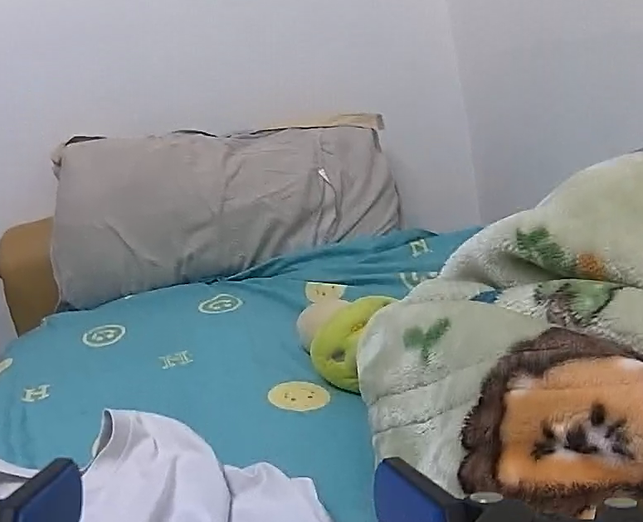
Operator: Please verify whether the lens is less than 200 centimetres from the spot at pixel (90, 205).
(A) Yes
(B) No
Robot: (A)
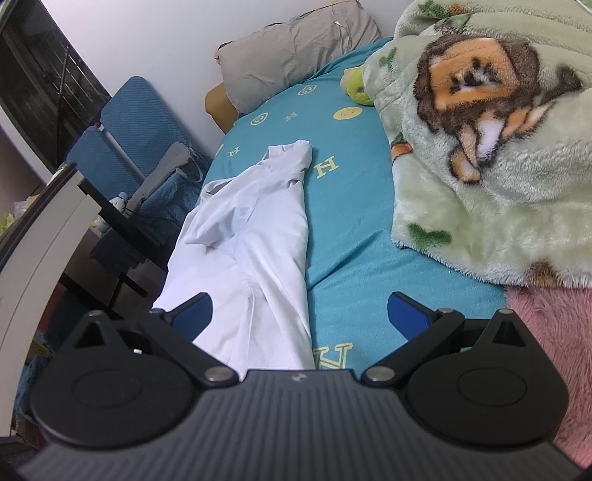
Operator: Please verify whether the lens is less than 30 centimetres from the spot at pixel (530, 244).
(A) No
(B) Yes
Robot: (B)
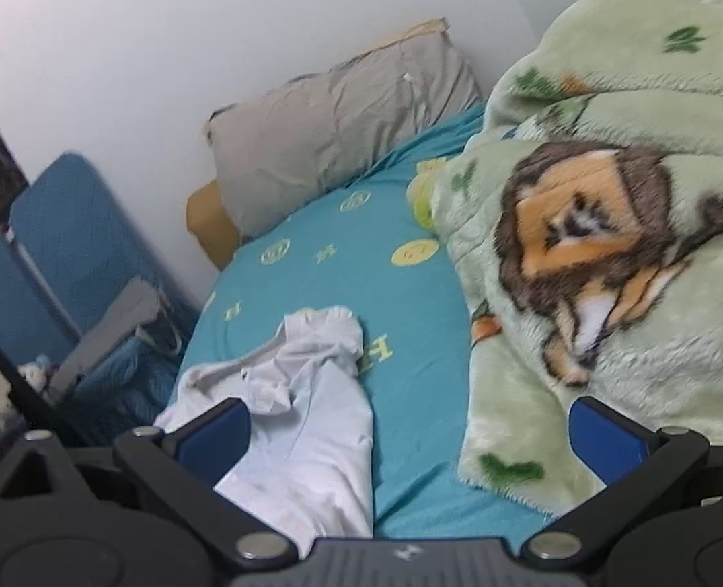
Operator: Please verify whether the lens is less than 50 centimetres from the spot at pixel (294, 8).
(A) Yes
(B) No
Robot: (B)
